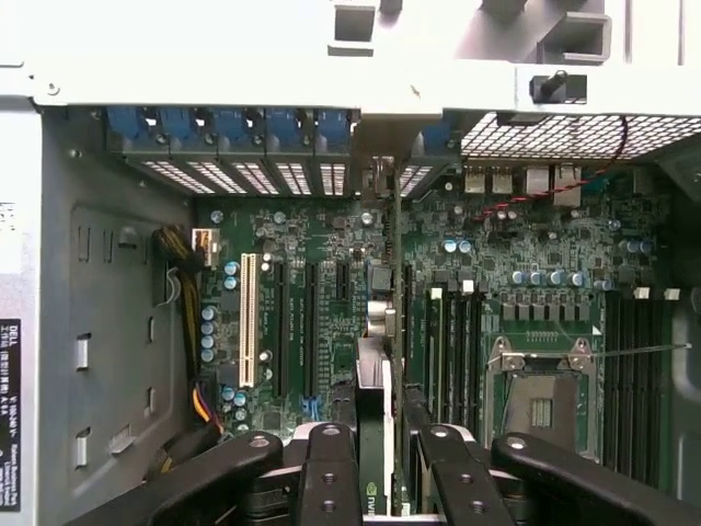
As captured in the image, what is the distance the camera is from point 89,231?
173 mm

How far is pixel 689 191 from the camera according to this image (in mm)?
244

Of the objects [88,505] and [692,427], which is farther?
[692,427]

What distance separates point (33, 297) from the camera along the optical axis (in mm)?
144

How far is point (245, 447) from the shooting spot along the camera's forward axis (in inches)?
3.81

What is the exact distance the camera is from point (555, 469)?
89 mm

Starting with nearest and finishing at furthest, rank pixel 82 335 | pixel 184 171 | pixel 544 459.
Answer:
pixel 544 459, pixel 82 335, pixel 184 171

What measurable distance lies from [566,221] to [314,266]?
0.174 metres

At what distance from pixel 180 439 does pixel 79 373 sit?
0.254 feet

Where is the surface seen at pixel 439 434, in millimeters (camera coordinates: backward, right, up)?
(-106, 22, -41)

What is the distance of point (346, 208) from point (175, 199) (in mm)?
108

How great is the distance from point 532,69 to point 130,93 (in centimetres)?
13.5

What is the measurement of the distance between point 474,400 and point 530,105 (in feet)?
0.672

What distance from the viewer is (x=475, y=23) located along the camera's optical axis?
308mm

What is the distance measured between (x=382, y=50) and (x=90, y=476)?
0.995 feet

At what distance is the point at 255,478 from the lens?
93 mm

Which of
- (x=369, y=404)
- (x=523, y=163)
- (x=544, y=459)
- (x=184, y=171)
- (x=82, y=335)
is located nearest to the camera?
(x=544, y=459)

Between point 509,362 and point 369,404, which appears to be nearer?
point 369,404

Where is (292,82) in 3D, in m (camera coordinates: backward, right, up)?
(-0.141, -0.019, 0.061)

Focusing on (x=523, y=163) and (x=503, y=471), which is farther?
(x=523, y=163)

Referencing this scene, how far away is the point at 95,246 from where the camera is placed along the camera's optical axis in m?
0.178

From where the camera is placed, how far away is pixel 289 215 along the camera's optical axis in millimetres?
290

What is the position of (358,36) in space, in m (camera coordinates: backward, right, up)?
(-0.290, 0.006, 0.157)
